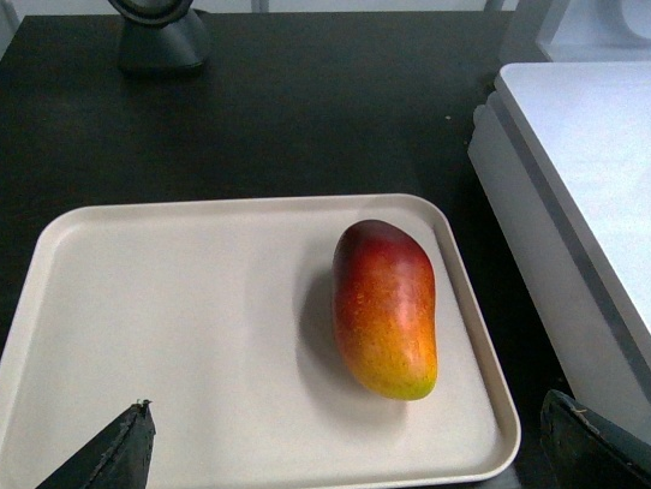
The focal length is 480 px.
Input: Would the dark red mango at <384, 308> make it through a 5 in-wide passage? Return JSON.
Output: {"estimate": true}
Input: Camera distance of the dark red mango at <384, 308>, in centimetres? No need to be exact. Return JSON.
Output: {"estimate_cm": 26}
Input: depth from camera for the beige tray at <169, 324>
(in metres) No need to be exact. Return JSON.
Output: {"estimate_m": 0.32}
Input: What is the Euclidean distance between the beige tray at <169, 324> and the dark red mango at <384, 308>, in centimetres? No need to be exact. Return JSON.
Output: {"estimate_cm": 14}
